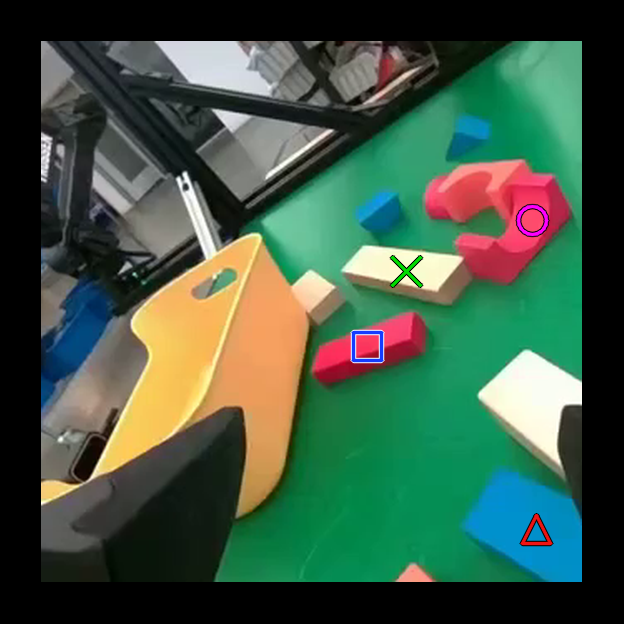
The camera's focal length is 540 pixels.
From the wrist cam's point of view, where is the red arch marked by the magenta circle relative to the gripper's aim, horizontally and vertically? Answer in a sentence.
Go 9.2 centimeters to the right and 1.1 centimeters up.
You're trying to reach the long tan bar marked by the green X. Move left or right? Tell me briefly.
Right.
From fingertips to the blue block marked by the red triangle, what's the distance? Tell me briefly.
About 10.8 centimeters straight-line.
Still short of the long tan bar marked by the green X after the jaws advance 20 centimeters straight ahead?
Yes
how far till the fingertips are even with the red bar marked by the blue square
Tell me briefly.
Around 20.5 centimeters forward.
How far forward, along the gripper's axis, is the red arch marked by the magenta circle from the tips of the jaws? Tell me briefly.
Estimated 20.7 centimeters.
